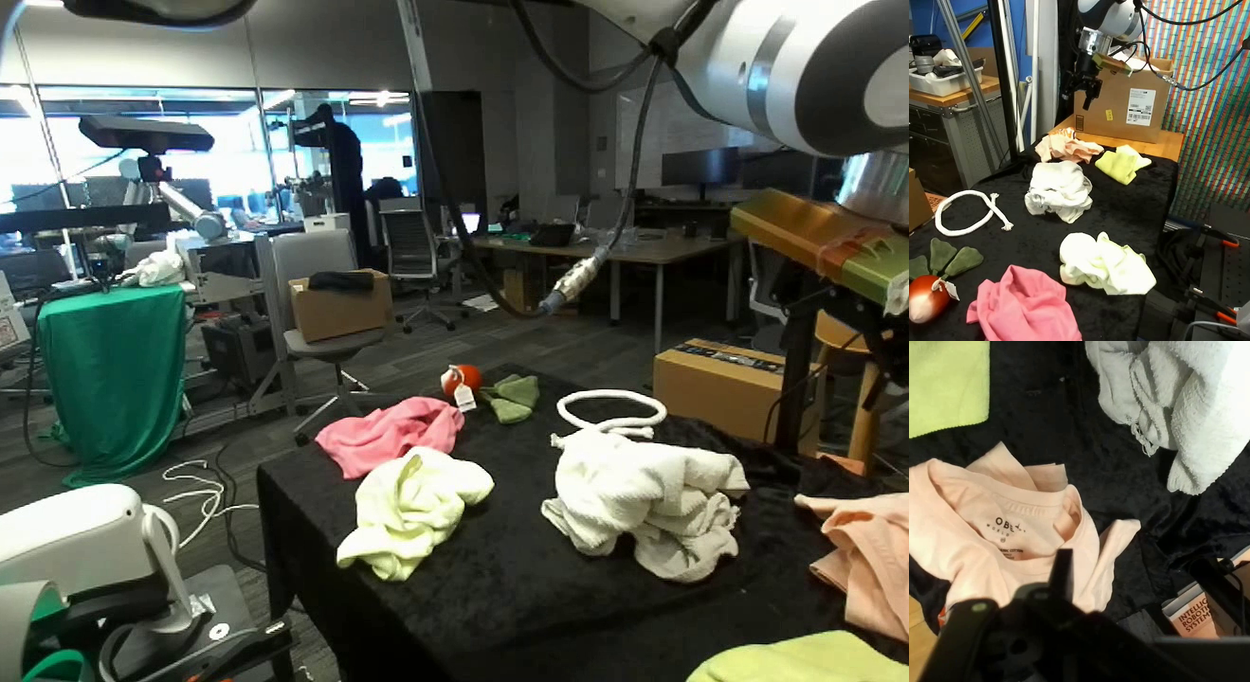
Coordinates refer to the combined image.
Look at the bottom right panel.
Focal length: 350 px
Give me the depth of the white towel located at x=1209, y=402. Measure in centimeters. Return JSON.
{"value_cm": 27.8}
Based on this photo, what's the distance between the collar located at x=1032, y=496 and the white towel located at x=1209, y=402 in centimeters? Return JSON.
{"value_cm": 17.5}
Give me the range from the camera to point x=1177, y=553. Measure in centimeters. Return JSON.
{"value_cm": 42.0}
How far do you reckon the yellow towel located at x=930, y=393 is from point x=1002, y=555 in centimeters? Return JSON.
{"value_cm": 15.3}
